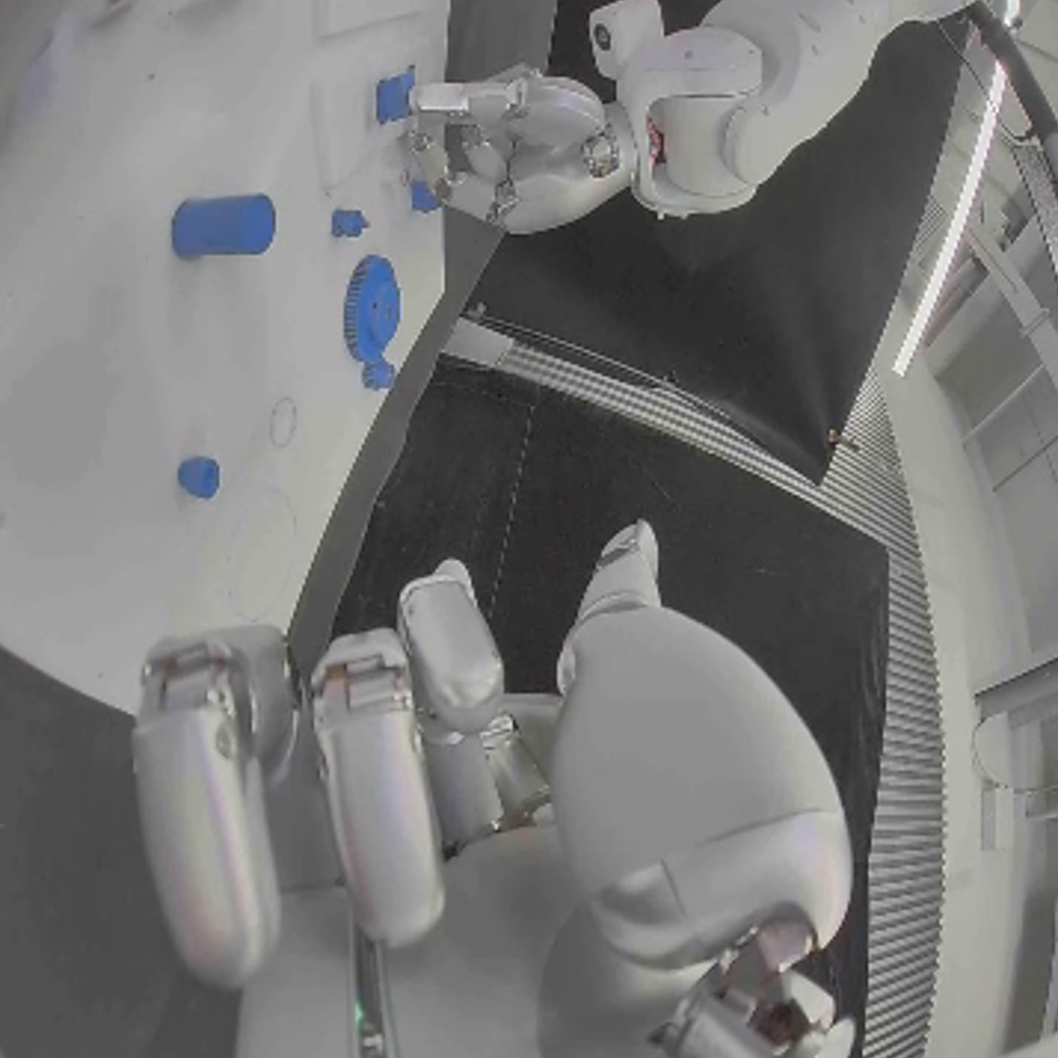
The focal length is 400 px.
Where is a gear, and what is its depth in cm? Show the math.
Location: (371, 309)
Endpoints: (373, 256), (373, 389)
Size in pixels = 389 - 256 = 133 px
Actual size ~ 8.1 cm
Distance from the camera = focal length * actual size / size in pixels = 400 * 8.1 / 133 = 24.4 cm
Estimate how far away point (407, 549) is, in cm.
80.4
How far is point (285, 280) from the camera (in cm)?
15.1
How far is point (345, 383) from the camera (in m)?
0.247
